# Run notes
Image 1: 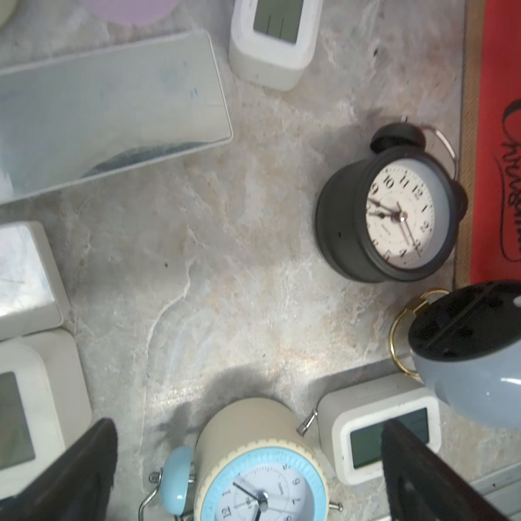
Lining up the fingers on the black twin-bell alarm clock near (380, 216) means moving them 3.2 inches to the right and 1.1 inches up.
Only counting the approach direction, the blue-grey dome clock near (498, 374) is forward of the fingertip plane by 2.0 inches.
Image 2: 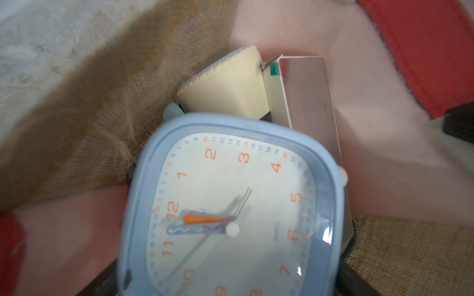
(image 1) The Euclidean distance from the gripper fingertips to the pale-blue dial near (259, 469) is 4.2 inches.
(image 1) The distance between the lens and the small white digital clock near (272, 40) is 7.1 inches.
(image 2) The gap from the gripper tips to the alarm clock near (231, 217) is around 1.1 inches.
